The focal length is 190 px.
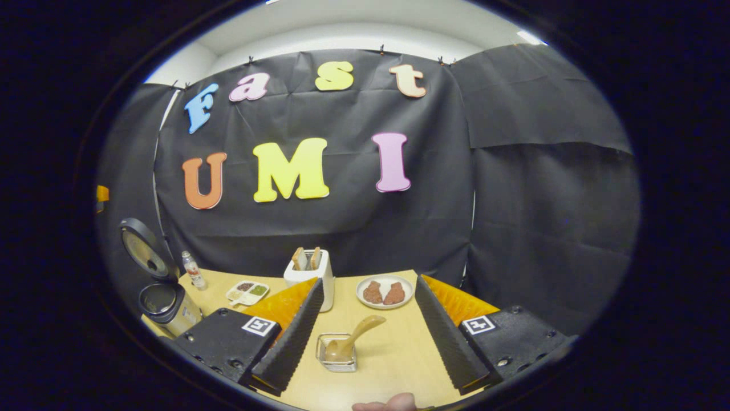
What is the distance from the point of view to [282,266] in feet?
2.62

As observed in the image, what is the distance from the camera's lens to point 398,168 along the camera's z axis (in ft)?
2.84

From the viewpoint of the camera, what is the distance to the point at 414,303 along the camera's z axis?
523mm

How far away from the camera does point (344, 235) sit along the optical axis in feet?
2.81

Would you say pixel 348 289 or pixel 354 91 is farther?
pixel 354 91

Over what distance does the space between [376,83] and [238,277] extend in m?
1.32

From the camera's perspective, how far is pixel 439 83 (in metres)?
0.82

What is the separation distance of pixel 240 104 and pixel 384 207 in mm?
1004

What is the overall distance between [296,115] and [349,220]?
2.121 ft

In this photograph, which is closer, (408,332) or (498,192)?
(408,332)

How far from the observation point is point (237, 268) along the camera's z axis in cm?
73.3

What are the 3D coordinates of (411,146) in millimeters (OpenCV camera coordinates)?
(225, -348, 856)

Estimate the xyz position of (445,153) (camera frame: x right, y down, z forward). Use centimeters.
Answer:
(42.3, -33.1, 88.4)

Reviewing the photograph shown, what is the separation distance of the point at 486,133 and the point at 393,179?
0.59 m

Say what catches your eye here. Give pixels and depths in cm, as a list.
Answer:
- tan wooden spoon [346, 345]: 26.4 cm

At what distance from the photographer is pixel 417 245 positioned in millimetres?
939

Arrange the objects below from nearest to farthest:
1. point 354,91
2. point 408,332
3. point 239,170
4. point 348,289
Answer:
point 408,332
point 348,289
point 239,170
point 354,91

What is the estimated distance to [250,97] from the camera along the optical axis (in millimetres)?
660
